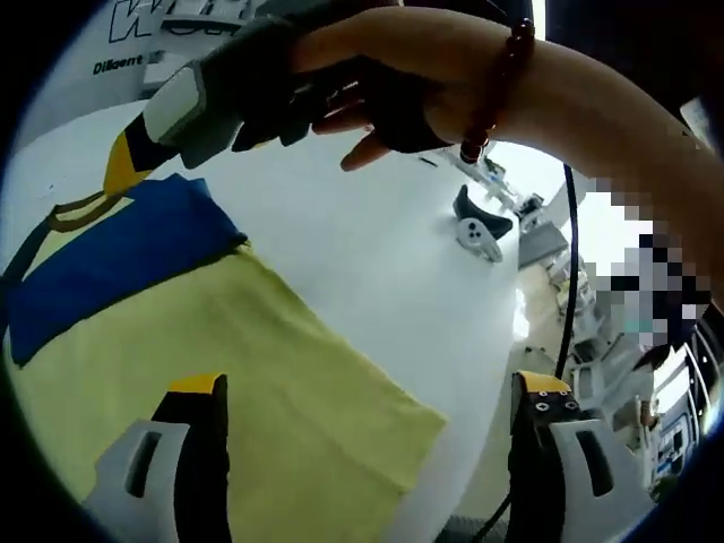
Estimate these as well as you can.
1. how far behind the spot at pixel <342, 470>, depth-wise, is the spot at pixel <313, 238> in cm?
about 14.9 cm
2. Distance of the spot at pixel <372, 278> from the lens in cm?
about 26.2 cm
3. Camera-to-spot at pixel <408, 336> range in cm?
about 22.6 cm
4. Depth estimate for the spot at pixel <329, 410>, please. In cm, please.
about 14.5 cm
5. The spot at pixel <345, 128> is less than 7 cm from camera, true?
no
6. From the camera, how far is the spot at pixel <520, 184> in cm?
about 404.4 cm
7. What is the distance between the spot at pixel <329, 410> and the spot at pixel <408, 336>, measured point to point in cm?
about 11.0 cm
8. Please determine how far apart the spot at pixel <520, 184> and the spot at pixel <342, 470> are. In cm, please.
about 544.2 cm
